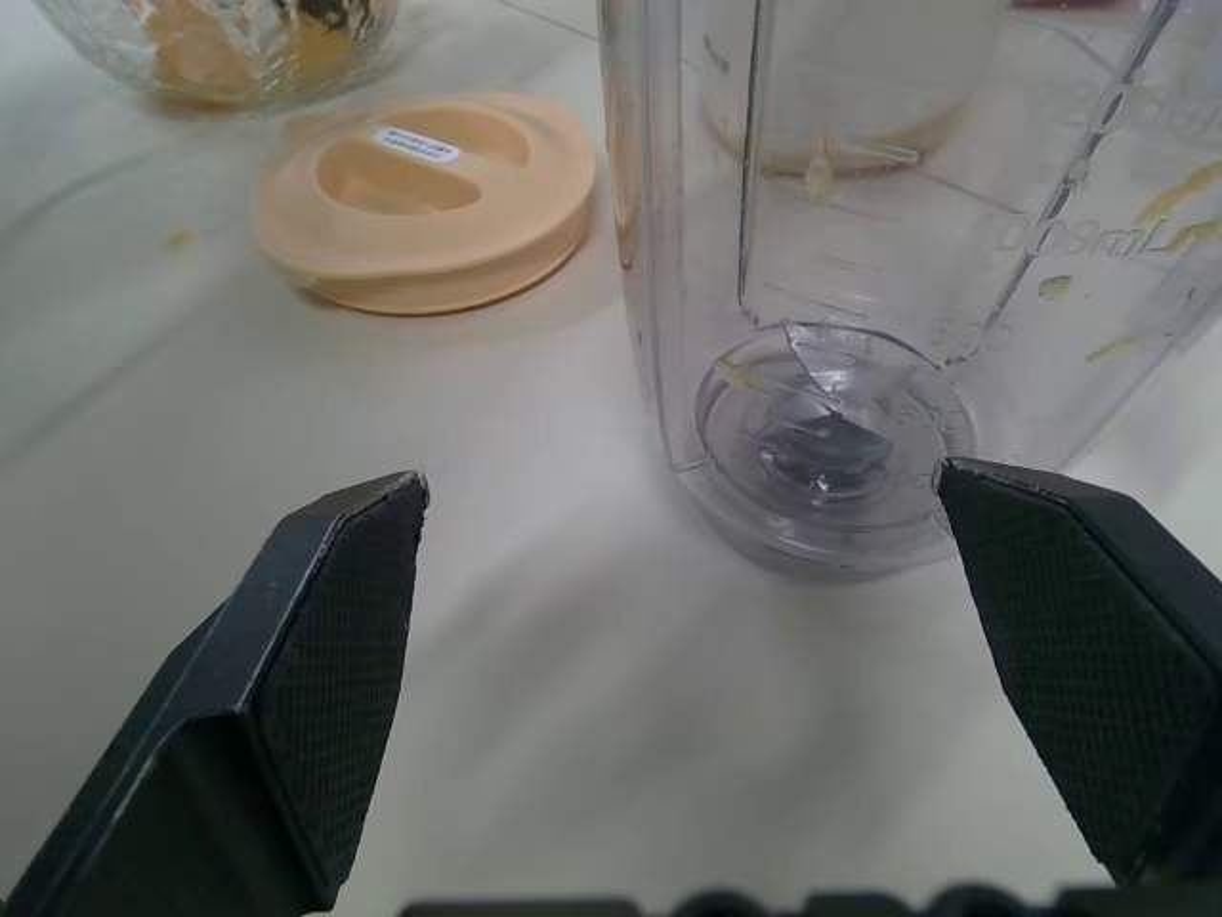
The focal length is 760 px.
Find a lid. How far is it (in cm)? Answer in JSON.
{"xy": [434, 205], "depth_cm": 28.4}
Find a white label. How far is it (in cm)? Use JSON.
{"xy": [401, 142], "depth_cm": 28.4}
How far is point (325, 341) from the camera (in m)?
0.256
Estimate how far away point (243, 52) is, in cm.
34.9
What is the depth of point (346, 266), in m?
0.249
